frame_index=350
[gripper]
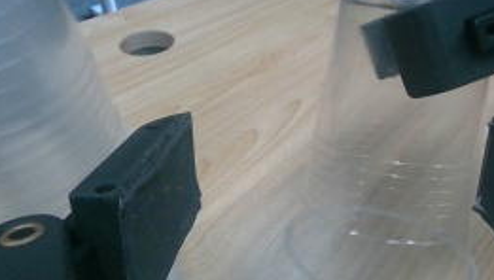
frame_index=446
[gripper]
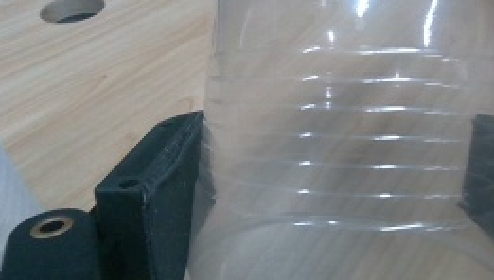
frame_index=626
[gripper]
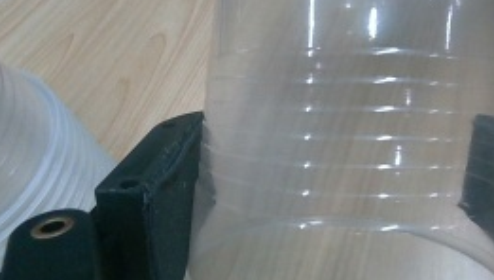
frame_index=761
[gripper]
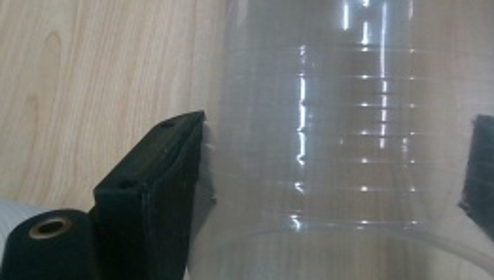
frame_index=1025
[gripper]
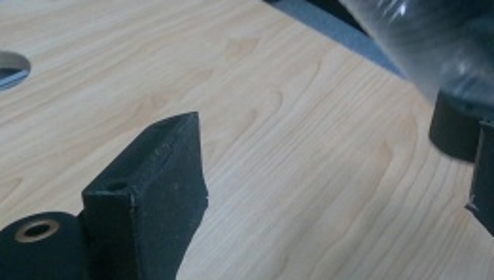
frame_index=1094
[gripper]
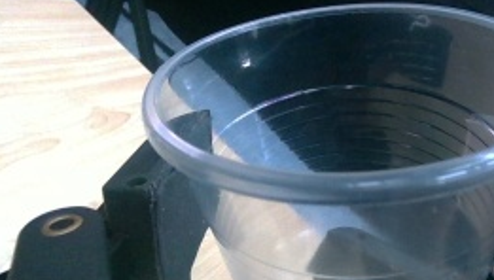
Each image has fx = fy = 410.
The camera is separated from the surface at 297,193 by 5.7 centimetres.
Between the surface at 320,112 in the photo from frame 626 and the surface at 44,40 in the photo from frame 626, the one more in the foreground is the surface at 320,112 in the photo from frame 626.
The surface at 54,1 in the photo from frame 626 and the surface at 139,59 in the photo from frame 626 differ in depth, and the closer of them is the surface at 139,59 in the photo from frame 626.
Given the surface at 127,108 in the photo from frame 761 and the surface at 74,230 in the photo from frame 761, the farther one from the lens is the surface at 127,108 in the photo from frame 761.
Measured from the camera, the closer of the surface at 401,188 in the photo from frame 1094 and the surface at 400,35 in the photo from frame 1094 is the surface at 401,188 in the photo from frame 1094.
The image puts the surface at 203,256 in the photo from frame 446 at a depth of 9.2 centimetres.
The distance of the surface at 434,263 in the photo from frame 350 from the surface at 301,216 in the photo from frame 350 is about 7.6 centimetres.
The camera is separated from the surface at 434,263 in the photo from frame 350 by 20.7 centimetres.
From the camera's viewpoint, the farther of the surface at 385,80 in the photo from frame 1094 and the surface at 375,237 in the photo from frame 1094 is the surface at 385,80 in the photo from frame 1094.
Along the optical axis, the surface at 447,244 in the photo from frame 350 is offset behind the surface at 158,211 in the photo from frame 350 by 13.3 centimetres.
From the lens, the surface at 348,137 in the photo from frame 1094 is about 13.8 centimetres away.
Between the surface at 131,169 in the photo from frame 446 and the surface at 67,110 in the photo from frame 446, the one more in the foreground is the surface at 131,169 in the photo from frame 446.
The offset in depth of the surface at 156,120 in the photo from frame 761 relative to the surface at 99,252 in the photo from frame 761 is 14.6 centimetres.
